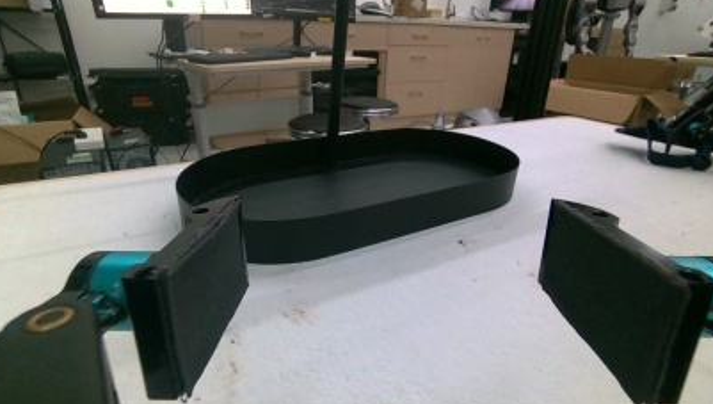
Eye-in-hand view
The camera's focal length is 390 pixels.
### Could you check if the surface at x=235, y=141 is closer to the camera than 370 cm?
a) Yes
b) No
a) Yes

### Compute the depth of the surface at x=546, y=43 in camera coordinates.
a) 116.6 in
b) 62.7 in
b) 62.7 in

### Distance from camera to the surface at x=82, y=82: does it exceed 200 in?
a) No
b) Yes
a) No

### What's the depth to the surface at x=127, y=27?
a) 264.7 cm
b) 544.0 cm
a) 264.7 cm

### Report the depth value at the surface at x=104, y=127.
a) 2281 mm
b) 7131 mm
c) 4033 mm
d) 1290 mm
a) 2281 mm

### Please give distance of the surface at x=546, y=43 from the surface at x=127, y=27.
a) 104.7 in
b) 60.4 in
a) 104.7 in

